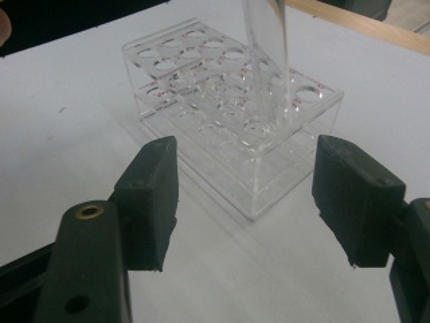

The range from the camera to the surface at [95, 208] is 2.9 inches.
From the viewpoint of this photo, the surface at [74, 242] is 2.5 inches away.
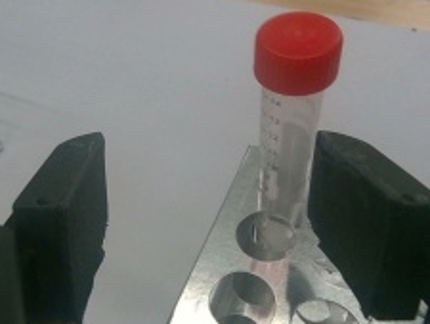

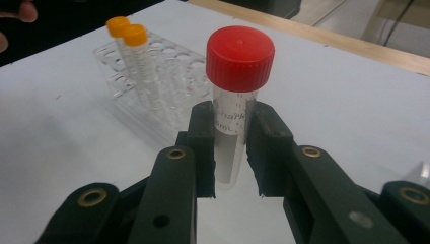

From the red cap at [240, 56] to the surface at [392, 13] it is 62.7 inches.
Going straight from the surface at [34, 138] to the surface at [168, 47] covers 7.9 inches.
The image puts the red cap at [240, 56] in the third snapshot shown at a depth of 2.3 inches.
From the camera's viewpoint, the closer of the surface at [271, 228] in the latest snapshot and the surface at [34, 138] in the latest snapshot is the surface at [271, 228] in the latest snapshot.
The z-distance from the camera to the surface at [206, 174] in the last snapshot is 3.1 inches.
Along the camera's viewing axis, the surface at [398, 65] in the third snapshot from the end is 13.2 inches out.
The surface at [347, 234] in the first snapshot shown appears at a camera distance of 3.2 inches.
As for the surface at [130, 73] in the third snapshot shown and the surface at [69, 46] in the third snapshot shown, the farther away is the surface at [69, 46] in the third snapshot shown.
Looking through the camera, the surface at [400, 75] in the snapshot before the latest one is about 12.4 inches away.
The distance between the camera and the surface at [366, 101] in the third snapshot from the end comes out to 11.5 inches.
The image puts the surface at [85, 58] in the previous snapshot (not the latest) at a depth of 13.1 inches.
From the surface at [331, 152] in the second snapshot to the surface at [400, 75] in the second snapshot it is 9.9 inches.
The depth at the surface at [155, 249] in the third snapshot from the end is 3.1 inches.
